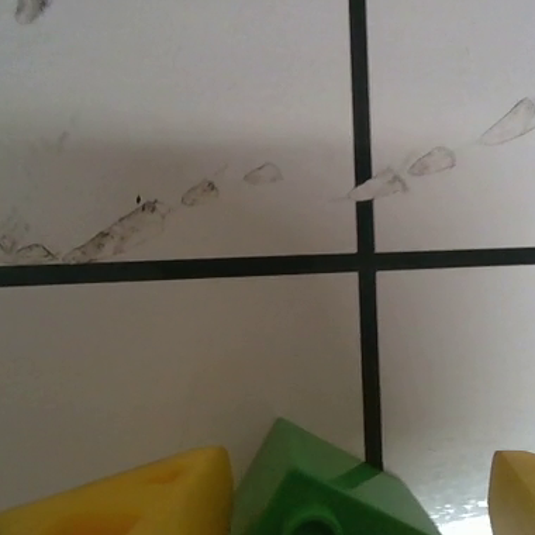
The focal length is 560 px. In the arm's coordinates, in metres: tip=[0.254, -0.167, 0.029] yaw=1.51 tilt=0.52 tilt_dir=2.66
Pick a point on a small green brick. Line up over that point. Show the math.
Small green brick: at (331, 531)
Where the gripper would land: (360, 476)
Gap right in the image ≈ -0.007 m
Gap up in the image ≈ -0.005 m
Image right, in the arm's axes = (cos(yaw), sin(yaw)) = (cos(1.51), sin(1.51)) = (0.061, 0.998)
Image up, in the arm's axes = (-sin(yaw), cos(yaw)) = (-0.998, 0.061)
Move = gap right × image right + gap up × image up = -0.007 × (0.061, 0.998) + (-0.005) × (-0.998, 0.061) = (0.005, -0.007) m
New position = tip + move = (0.254, -0.167) + (0.005, -0.007) = (0.259, -0.174) m
Distance to move = √(0.005² + (-0.007)²) = 0.009 m
Lined up before moving (within 0.02 m)? 0.009 < 0.02, so yes
